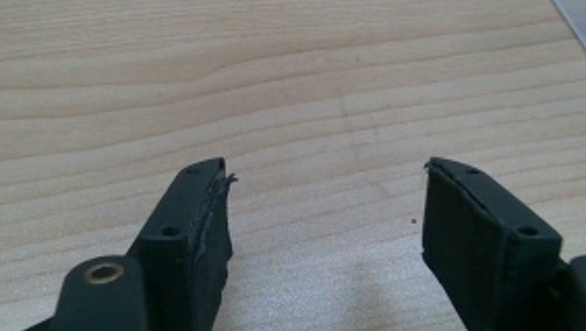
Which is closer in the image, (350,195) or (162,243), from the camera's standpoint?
(162,243)

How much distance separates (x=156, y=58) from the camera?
0.167 m

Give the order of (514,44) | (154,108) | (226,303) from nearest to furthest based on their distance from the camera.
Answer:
(226,303) < (154,108) < (514,44)

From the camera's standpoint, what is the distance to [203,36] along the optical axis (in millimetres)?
174

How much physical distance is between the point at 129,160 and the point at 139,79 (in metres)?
0.034

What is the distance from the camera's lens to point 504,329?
7.5cm

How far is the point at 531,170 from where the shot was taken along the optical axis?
0.155 m

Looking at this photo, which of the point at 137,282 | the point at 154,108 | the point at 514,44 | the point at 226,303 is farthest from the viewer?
the point at 514,44

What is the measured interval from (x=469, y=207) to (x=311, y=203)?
0.067 metres

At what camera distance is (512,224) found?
0.236ft

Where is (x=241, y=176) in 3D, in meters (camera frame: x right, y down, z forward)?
(-0.017, 0.004, 0.146)

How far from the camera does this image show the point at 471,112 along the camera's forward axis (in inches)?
6.51

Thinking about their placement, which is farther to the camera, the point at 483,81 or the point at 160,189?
the point at 483,81

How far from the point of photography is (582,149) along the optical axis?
0.527ft

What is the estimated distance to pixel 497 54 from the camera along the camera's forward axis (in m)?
0.180

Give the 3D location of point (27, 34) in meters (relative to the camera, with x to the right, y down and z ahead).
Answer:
(-0.102, -0.050, 0.168)

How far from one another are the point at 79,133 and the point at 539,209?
154 millimetres

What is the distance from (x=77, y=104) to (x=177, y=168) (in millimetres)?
45

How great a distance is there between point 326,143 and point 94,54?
0.093m

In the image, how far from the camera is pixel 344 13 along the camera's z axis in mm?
186

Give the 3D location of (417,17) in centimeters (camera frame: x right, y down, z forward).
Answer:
(5.1, -6.1, 18.7)

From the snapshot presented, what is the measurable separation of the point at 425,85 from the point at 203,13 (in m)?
0.092

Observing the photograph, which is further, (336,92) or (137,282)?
(336,92)
